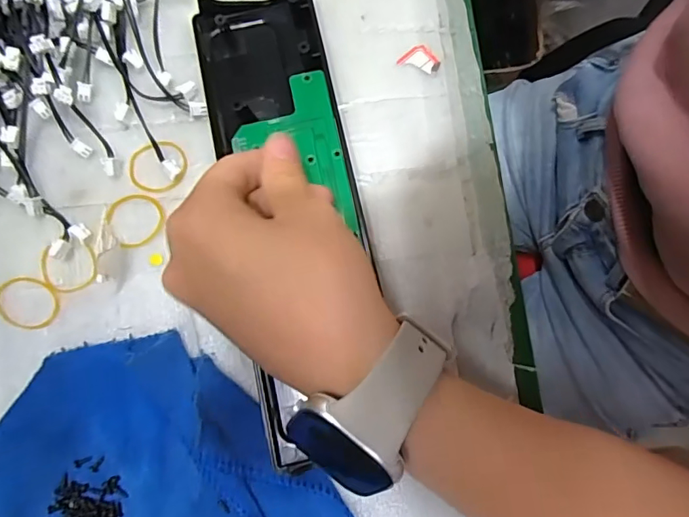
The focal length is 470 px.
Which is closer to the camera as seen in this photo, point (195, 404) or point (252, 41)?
point (195, 404)

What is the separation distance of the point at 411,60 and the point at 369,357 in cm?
18.5

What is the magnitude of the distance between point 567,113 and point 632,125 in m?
0.131

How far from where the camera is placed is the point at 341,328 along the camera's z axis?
15.9 cm

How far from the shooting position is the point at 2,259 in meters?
0.257

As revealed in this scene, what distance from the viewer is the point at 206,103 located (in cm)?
26.4

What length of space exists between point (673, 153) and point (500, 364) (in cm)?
15.0

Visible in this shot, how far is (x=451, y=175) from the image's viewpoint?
253 millimetres

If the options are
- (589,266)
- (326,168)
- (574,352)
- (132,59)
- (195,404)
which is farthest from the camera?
(574,352)

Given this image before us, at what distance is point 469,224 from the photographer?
0.249 m

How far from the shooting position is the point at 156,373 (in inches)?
8.98

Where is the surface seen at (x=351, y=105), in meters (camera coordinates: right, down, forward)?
(0.004, -0.084, 0.262)

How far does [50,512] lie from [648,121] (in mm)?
376

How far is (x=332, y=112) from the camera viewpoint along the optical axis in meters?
0.247

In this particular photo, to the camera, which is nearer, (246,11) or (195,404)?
(195,404)

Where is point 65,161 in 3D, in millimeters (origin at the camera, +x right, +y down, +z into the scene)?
(-150, -53, 266)

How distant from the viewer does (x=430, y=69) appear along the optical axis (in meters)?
0.265

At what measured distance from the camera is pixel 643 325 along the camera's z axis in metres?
0.366

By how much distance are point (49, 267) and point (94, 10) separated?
0.460 ft

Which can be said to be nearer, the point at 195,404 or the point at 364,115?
the point at 195,404

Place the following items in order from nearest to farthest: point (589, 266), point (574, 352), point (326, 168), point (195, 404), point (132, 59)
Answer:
point (195, 404) → point (326, 168) → point (132, 59) → point (589, 266) → point (574, 352)

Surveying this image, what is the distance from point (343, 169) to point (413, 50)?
8.6cm

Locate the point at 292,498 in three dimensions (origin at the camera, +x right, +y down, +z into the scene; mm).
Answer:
(-24, 111, 221)
